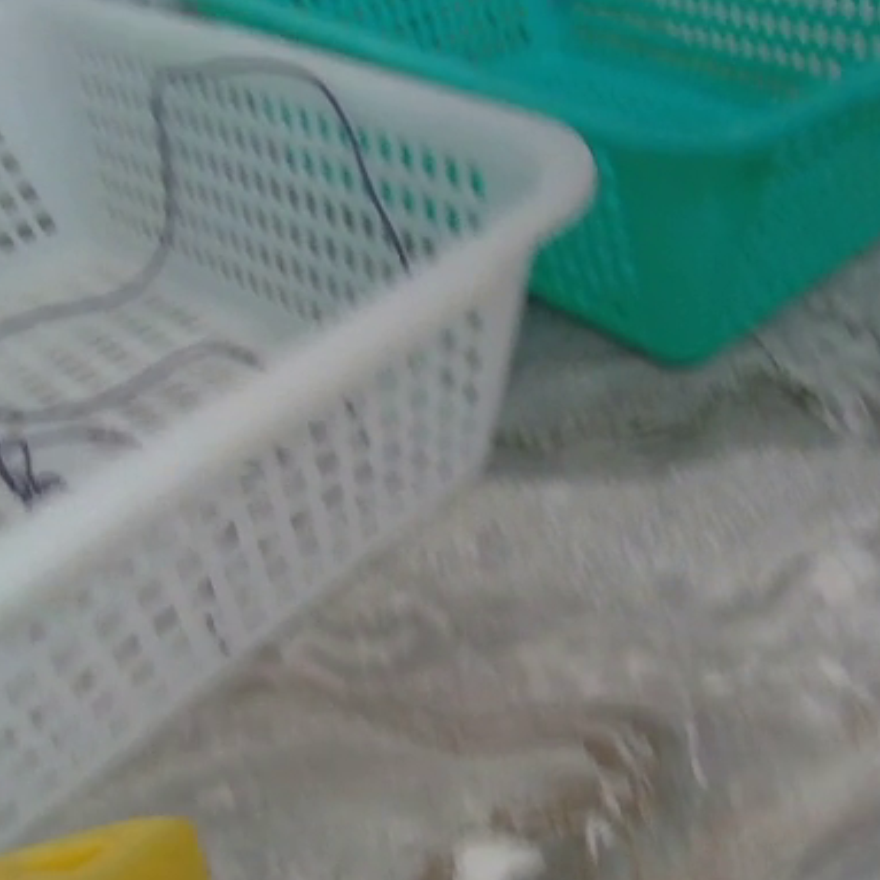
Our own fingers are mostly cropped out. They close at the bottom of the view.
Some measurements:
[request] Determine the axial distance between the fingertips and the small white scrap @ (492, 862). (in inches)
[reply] 3.6 inches
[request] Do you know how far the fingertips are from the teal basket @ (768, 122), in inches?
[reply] 8.4 inches
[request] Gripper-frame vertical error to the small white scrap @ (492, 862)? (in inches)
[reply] down by 3.7 inches
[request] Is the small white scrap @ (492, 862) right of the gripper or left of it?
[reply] left
